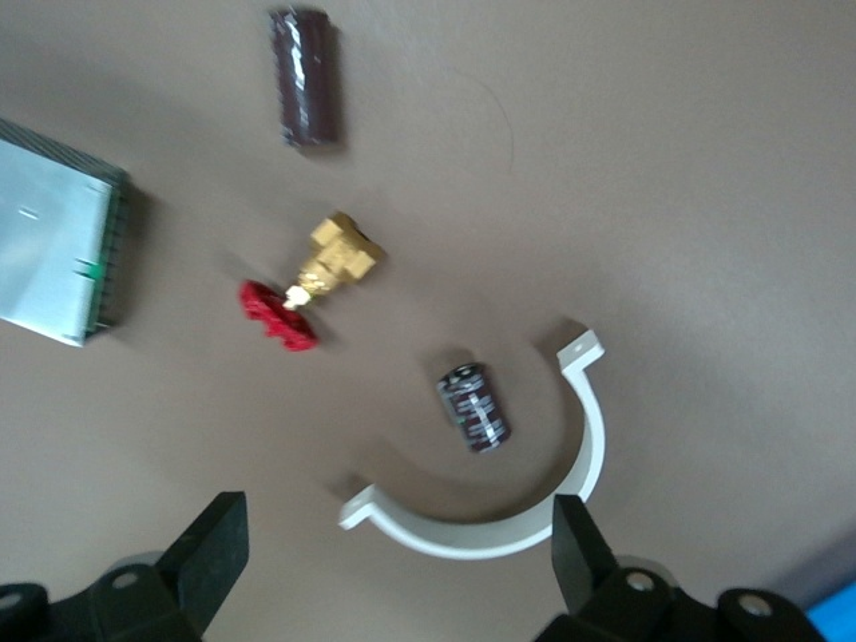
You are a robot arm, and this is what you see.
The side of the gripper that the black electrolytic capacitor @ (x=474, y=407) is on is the right.
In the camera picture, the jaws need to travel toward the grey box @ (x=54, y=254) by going up.
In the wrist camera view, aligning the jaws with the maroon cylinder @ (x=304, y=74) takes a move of five centimetres to the left and eighteen centimetres up.
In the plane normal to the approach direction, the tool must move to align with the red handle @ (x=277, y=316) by seven centimetres to the left and six centimetres up.
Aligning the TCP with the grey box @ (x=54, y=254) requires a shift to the left.
